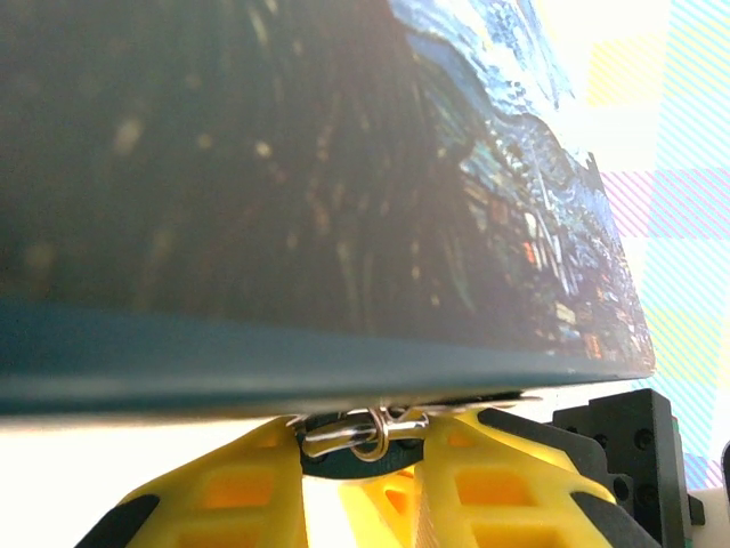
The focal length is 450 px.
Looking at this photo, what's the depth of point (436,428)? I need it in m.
Close to 0.083 meters.
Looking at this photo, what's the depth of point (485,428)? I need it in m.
Close to 0.124 meters.
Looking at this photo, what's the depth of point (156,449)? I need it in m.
Close to 0.139 meters.
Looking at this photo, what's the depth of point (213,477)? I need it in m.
Close to 0.068 meters.
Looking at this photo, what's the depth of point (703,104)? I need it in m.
Close to 0.543 meters.
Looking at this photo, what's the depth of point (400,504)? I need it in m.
Close to 0.115 meters.
